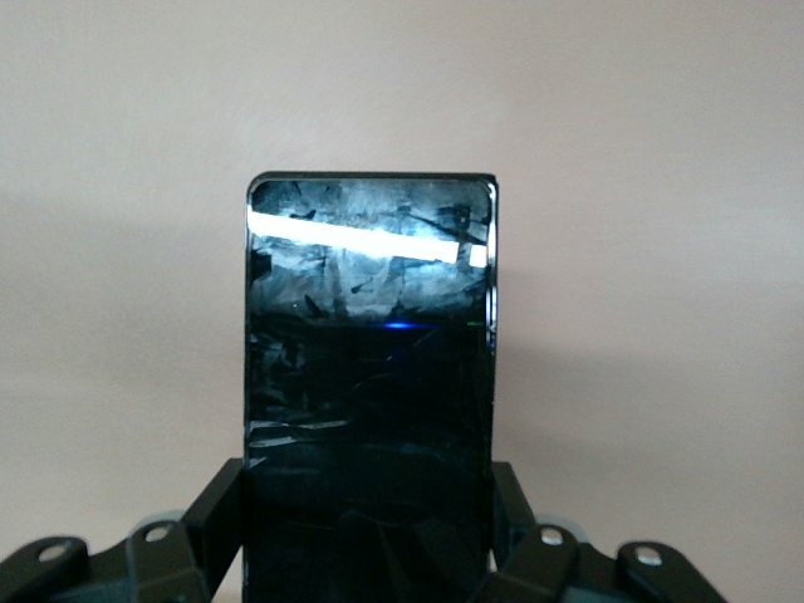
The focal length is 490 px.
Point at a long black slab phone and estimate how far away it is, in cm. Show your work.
Pixel: (369, 364)
Endpoints: (243, 387), (493, 388)
Size in pixels = √((493 − 243)² + (388 − 387)²) = 250 px
Actual size ≈ 7.2 cm
Depth = focal length × actual size ÷ size in pixels = 490 × 7.2 ÷ 250 = 14.1 cm
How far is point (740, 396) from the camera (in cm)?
28.9
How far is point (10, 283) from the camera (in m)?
0.263
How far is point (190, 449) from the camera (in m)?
0.276
